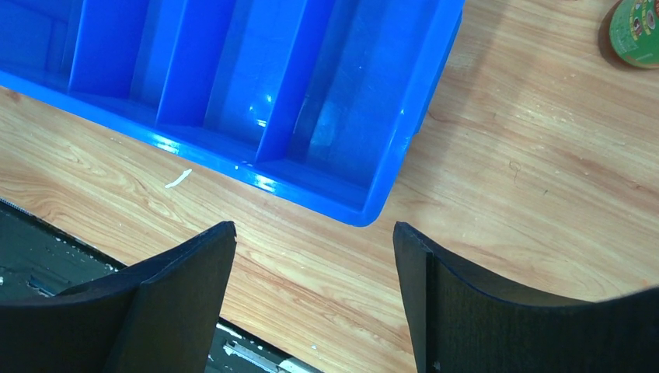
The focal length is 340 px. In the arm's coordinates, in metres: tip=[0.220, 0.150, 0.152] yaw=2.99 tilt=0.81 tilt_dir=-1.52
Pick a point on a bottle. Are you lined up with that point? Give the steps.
Bottle: pixel (632, 33)
Spot straight below the gripper: (334, 211)
Gap right in the image ≈ 0.171 m
Gap up in the image ≈ 0.105 m
Image right, in the arm's axes = (cos(yaw), sin(yaw)) = (cos(2.99), sin(2.99)) = (-0.989, 0.151)
Image up, in the arm's axes = (-sin(yaw), cos(yaw)) = (-0.151, -0.989)
Move = gap right × image right + gap up × image up = 0.171 × (-0.989, 0.151) + 0.105 × (-0.151, -0.989) = (-0.185, -0.078) m
New position = tip + move = (0.220, 0.150) + (-0.185, -0.078) = (0.035, 0.072) m
Length of the move = √((-0.185)² + (-0.078)²) = 0.201 m
Lined up (within 0.02 m)? 0.201 ≥ 0.02, so no
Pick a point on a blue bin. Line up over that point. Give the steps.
Blue bin: pixel (312, 112)
Spot straight below the gripper: (334, 211)
Gap right in the image ≈ -0.035 m
Gap up in the image ≈ 0.070 m
Image right, in the arm's axes = (cos(yaw), sin(yaw)) = (cos(2.99), sin(2.99)) = (-0.989, 0.151)
Image up, in the arm's axes = (-sin(yaw), cos(yaw)) = (-0.151, -0.989)
Move = gap right × image right + gap up × image up = -0.035 × (-0.989, 0.151) + 0.070 × (-0.151, -0.989) = (0.024, -0.075) m
New position = tip + move = (0.220, 0.150) + (0.024, -0.075) = (0.244, 0.075) m
Length of the move = √(0.024² + (-0.075)²) = 0.079 m
Lined up before moving (within 0.02 m)? 0.079 ≥ 0.02, so no
